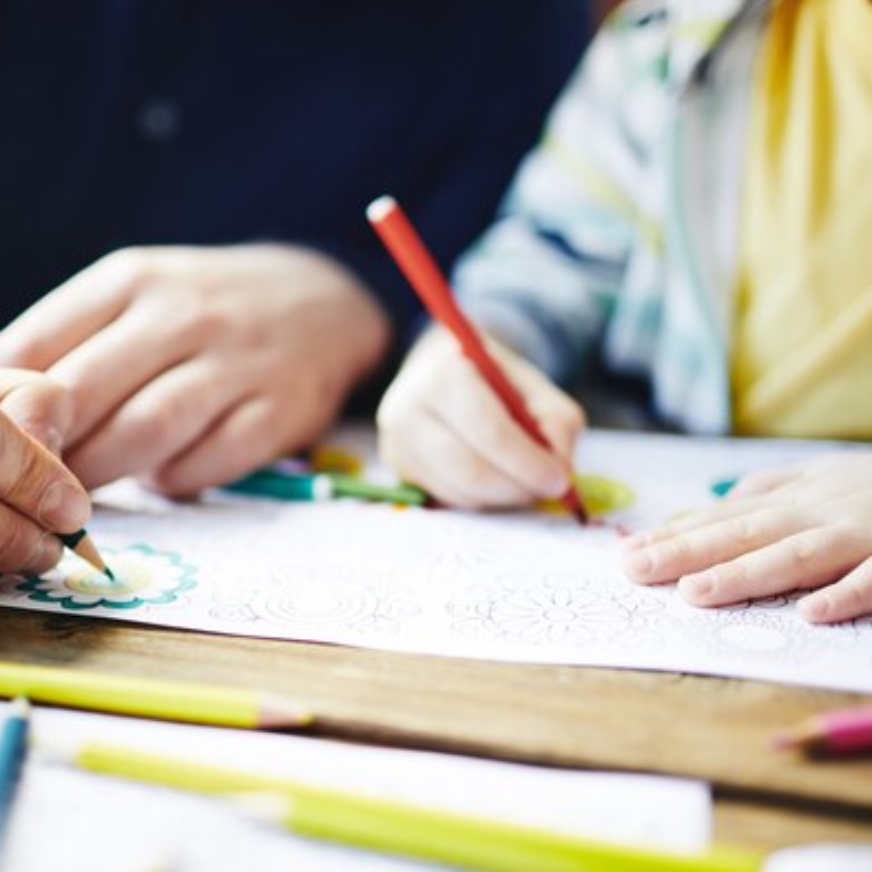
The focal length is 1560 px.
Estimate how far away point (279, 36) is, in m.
0.792
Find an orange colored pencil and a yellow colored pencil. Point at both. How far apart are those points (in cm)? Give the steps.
Orange colored pencil: at (457, 324), depth ~ 57.4 cm
Yellow colored pencil: at (40, 682), depth ~ 44.5 cm
Gap across the image ~ 17.1 cm
Depth gap = 57.4 - 44.5 = 12.9 cm
Total distance = sqrt(gap across the image**2 + depth gap**2) = sqrt(17.1**2 + 12.9**2) = 21.4 cm
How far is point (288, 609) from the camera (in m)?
0.491
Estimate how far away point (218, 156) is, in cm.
80.0
